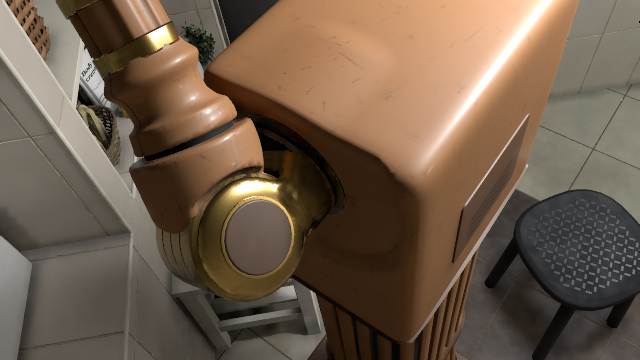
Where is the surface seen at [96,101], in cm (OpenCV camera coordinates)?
(-56.2, -19.7, 143.8)

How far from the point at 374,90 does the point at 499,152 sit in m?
0.186

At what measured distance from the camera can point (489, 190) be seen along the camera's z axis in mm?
624

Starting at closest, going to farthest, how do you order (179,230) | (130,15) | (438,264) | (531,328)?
(130,15) → (179,230) → (438,264) → (531,328)

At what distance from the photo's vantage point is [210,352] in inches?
73.27

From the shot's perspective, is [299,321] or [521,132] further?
[299,321]

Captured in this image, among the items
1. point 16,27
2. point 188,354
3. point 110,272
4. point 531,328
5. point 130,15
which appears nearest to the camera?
point 130,15

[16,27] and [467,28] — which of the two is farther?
[16,27]

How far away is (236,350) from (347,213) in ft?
5.007

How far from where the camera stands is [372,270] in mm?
563

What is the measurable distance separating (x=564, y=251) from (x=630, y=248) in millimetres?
174

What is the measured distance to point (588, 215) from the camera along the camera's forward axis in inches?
64.05

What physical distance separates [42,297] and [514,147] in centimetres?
104.5

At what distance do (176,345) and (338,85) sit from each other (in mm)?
1208

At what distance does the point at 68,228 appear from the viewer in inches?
49.13

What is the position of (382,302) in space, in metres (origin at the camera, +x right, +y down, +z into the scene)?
(0.066, 0.130, 0.606)

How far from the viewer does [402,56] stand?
0.486 meters

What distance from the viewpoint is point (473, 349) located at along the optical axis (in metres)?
1.852

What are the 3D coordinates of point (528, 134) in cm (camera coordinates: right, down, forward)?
(24.9, -5.4, 68.2)

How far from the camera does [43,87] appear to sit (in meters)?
0.974

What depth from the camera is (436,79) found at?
0.467 metres

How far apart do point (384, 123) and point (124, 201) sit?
0.974m
